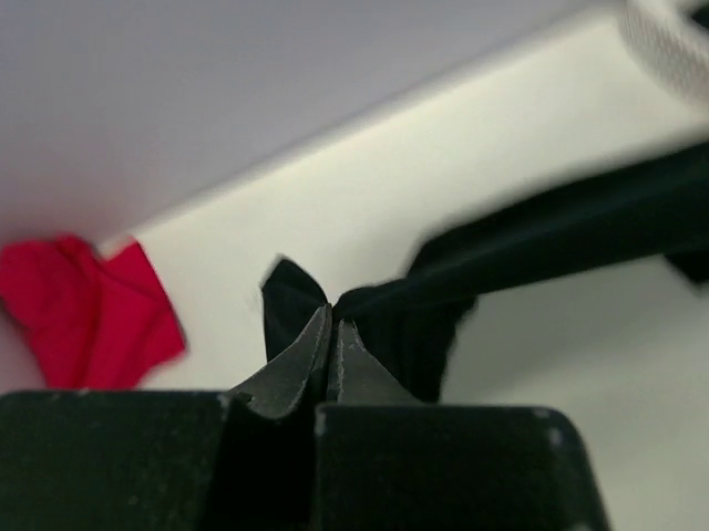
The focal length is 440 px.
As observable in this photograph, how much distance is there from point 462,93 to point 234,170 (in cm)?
33.0

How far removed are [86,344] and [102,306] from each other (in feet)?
0.170

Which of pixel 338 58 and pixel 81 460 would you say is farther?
pixel 338 58

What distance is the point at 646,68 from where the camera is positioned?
54.5cm

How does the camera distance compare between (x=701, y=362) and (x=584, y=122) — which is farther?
(x=584, y=122)

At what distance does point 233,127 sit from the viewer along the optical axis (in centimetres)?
50.8

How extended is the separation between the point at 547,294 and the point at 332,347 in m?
0.440

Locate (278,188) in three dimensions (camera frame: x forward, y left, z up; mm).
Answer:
(606, 104, 112)

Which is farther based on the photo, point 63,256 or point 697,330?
point 63,256

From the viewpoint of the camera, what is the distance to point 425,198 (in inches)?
22.03

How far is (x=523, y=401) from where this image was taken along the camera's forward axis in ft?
1.488

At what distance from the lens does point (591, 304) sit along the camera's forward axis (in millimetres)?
474

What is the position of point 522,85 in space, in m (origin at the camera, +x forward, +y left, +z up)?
(0.595, -0.234, 0.253)

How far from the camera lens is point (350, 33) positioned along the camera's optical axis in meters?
0.455

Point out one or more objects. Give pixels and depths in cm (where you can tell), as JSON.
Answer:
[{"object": "red t-shirt", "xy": [90, 311], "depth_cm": 53.4}, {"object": "black cloth", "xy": [532, 243]}]

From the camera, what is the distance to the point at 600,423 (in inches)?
17.07

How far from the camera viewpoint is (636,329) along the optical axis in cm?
45.8

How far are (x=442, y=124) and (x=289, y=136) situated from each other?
0.689 ft
